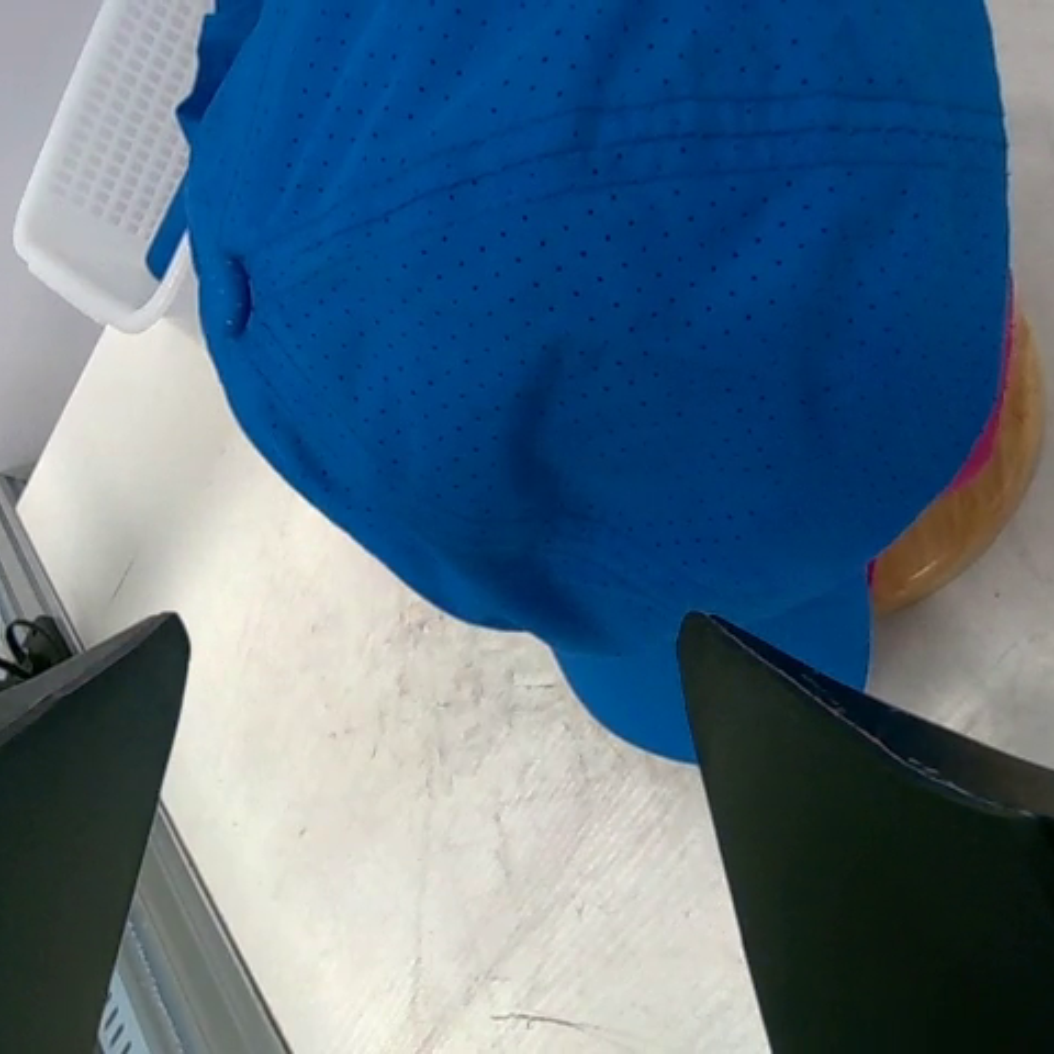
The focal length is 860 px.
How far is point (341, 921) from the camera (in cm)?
41.9
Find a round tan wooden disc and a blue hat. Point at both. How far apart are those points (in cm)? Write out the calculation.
Round tan wooden disc: pixel (965, 521), depth ~ 26.5 cm
Blue hat: pixel (602, 301), depth ~ 12.9 cm
Gap in the image plane ~ 14.3 cm
Depth gap = 26.5 - 12.9 = 13.6 cm
Distance = sqrt(gap in the image plane**2 + depth gap**2) = sqrt(14.3**2 + 13.6**2) = 19.7 cm
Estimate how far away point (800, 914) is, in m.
0.101
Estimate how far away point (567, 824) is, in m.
0.353
